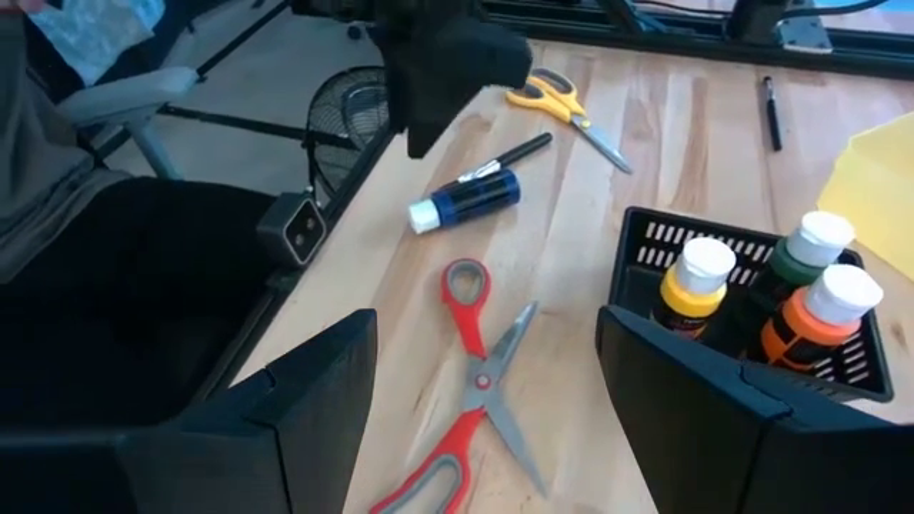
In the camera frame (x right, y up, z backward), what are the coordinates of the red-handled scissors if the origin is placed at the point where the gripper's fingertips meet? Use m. (-0.002, -0.016, -0.256)
